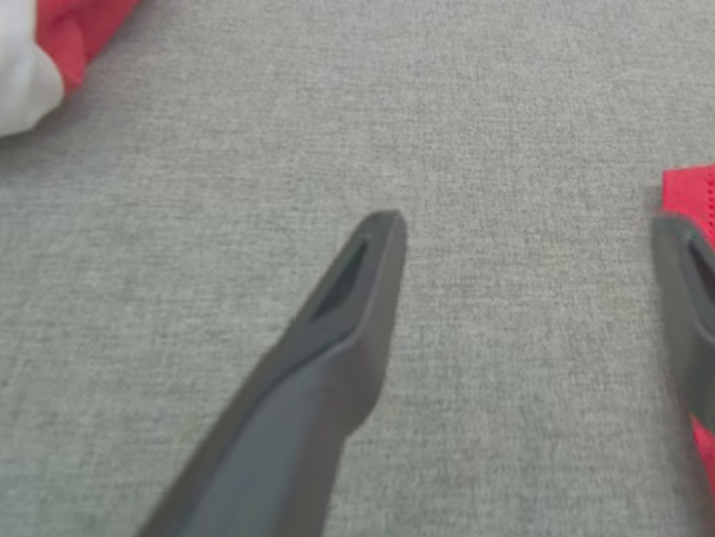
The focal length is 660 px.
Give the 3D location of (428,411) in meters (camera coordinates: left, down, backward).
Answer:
(-0.016, 0.031, -0.149)

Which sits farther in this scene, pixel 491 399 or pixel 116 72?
pixel 116 72

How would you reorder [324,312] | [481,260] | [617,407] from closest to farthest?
[324,312]
[617,407]
[481,260]

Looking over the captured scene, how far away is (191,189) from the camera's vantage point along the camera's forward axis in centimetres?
19.0

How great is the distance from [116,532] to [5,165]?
10.6cm

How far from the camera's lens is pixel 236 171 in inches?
7.61

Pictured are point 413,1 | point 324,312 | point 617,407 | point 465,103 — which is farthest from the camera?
point 413,1

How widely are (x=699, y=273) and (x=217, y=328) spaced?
11.3 centimetres

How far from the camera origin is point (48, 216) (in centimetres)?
18.8

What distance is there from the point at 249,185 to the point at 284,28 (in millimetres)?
74

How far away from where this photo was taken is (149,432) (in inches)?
6.03

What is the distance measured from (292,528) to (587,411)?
0.091 metres

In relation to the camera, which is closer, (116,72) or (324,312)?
(324,312)

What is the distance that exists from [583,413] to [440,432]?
0.106 ft

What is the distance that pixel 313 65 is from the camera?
22.0 centimetres

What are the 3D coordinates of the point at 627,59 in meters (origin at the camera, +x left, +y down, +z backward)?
(-0.095, -0.075, -0.218)

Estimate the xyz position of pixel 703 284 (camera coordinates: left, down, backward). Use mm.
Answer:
(-46, 3, -81)

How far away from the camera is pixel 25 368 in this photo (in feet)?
0.538

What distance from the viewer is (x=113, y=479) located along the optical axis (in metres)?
0.149

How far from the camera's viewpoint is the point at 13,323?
0.559ft

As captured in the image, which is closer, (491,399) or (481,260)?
(491,399)

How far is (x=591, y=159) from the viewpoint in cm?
18.8

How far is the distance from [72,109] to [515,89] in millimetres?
130
